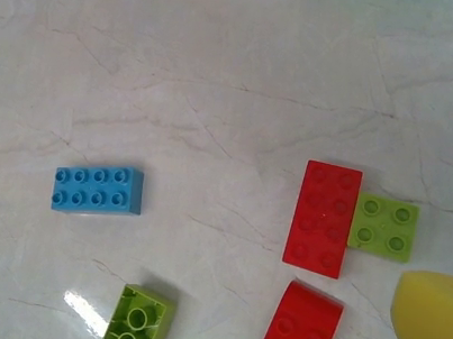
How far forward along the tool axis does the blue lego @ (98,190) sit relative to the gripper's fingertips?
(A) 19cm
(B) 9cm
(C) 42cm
A
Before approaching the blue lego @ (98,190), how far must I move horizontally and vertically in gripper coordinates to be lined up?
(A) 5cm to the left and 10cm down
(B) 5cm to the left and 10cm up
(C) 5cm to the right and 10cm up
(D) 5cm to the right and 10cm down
A
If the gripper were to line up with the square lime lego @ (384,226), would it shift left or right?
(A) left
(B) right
B
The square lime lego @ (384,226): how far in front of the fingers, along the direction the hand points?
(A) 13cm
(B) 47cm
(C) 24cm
A
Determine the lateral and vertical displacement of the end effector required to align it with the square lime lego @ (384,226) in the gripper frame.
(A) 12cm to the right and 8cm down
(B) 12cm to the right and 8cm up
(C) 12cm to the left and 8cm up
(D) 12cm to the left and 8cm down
A
